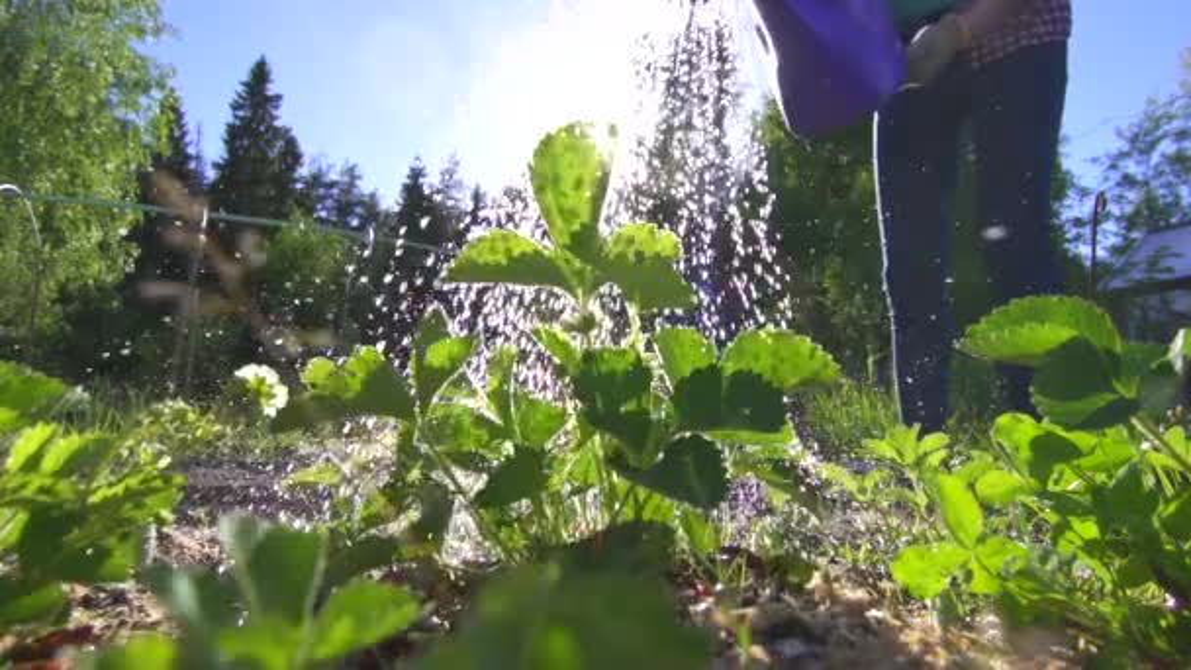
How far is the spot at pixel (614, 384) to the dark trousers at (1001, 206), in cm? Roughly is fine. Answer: 187 cm
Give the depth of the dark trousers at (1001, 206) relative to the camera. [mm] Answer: 3542 mm
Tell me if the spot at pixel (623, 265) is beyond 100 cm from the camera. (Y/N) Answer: Y
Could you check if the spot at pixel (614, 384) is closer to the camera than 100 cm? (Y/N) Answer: N
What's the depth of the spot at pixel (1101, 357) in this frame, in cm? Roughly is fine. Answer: 188 cm
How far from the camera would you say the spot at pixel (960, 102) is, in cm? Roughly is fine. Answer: 371 cm
